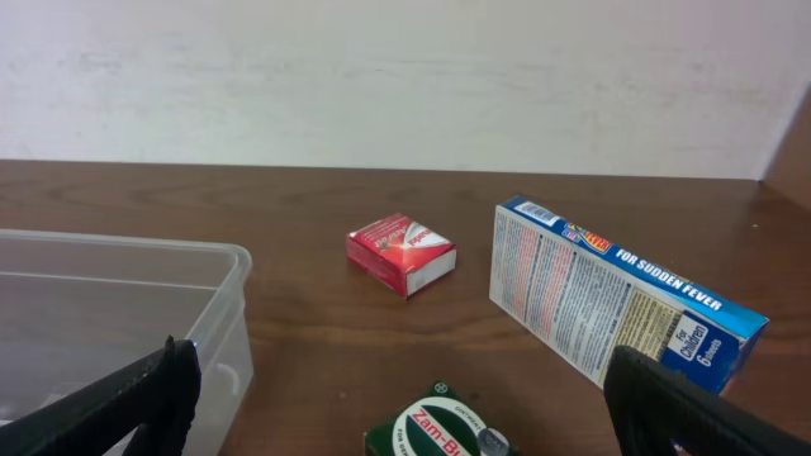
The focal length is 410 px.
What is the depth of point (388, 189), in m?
0.56
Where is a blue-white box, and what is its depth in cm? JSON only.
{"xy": [608, 300], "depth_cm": 25.9}
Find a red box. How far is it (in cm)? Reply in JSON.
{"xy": [402, 251], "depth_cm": 37.3}
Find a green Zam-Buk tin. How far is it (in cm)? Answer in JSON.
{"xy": [437, 432], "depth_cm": 23.3}
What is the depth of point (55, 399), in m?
0.27
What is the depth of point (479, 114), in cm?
56.3
